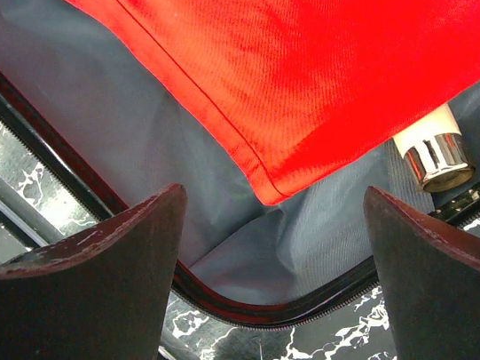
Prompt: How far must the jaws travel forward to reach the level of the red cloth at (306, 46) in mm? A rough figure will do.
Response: Around 120mm

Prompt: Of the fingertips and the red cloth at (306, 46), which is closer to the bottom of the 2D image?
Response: The fingertips

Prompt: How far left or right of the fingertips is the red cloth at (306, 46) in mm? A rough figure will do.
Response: Right by 21mm

